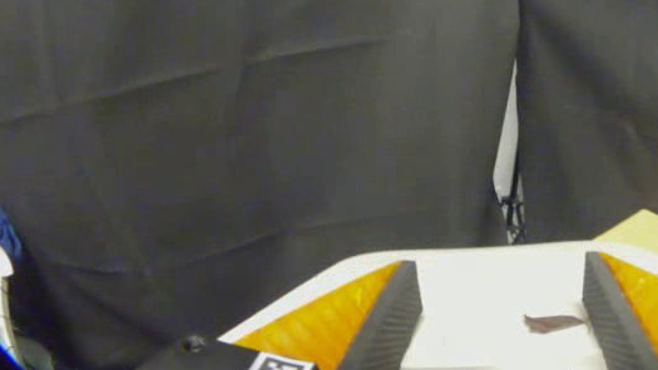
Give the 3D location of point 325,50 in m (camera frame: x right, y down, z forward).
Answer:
(-0.016, -0.253, 0.653)

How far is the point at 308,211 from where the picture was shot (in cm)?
79.2

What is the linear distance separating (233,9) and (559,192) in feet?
2.521

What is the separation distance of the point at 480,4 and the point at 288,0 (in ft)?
1.154

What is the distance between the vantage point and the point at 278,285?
2.848 feet

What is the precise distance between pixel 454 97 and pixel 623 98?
12.41 inches

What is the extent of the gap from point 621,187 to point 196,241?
83.4 centimetres

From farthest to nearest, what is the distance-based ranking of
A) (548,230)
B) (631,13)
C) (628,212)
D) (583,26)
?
(548,230), (628,212), (583,26), (631,13)

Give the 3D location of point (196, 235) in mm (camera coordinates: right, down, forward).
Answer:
(-276, 124, 780)

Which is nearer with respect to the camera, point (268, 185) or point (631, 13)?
point (631, 13)

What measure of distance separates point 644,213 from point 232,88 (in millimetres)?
782

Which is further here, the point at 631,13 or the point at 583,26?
the point at 583,26

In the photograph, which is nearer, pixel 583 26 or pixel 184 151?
pixel 583 26

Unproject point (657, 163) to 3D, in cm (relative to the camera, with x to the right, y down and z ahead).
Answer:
(53.0, -1.3, 49.6)

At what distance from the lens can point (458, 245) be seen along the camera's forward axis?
862mm

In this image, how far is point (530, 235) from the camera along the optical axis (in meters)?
0.923

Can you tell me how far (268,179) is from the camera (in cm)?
75.1

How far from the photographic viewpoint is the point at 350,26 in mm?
637

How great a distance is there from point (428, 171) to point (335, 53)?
31.4 cm

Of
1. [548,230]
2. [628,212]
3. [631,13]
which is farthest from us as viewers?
[548,230]

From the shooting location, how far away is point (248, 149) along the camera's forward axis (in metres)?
0.718

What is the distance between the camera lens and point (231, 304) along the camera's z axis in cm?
87.6

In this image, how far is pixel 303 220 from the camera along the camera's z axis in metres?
0.800
